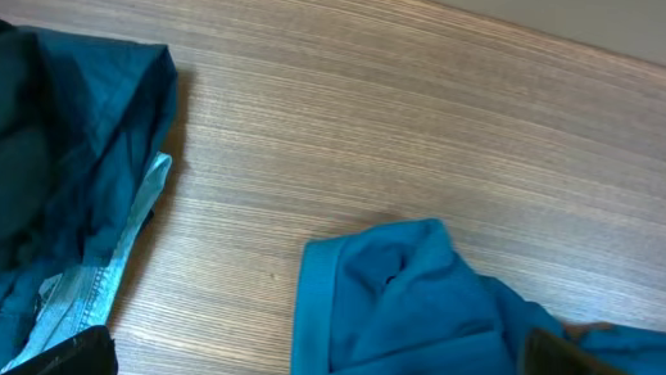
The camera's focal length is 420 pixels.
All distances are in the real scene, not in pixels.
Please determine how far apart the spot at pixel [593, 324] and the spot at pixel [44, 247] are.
About 48.6 cm
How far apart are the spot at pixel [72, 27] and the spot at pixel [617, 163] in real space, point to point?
About 55.5 cm
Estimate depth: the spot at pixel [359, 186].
About 39.9 cm
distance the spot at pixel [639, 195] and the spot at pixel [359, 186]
About 29.4 cm
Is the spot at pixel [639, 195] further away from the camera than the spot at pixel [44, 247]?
Yes
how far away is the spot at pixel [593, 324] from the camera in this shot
About 41.4 cm
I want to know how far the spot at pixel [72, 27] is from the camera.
About 38.3 cm
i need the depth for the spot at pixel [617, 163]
About 43.7 cm
